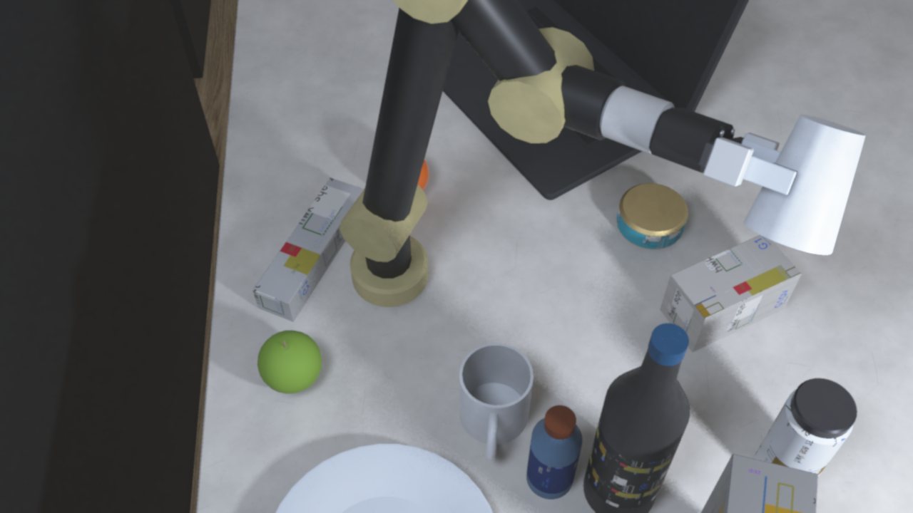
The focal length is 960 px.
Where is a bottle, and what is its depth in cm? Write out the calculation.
Position in the image: (639, 428)
Opposite edges: (602, 409), (684, 431)
Size in pixels = √((684 - 602)² + (431 - 409)²) = 85 px
True size ≈ 7.3 cm
Distance = focal length · true size / size in pixels = 960 · 7.3 / 85 = 82.4 cm
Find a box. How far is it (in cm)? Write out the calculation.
Position in the image: (730, 291)
Opposite edges: (668, 319), (790, 261)
Size in pixels = √((790 - 668)² + (319 - 261)²) = 135 px
True size ≈ 15.1 cm
Distance = focal length · true size / size in pixels = 960 · 15.1 / 135 = 107.4 cm
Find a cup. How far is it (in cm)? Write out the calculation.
Position in the image: (811, 188)
Opposite edges: (785, 244), (826, 120)
Size in pixels = √((826 - 785)² + (244 - 120)²) = 131 px
True size ≈ 9.8 cm
Distance = focal length · true size / size in pixels = 960 · 9.8 / 131 = 71.8 cm
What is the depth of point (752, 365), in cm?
109.6
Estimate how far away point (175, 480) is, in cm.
173.5
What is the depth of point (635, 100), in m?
0.804
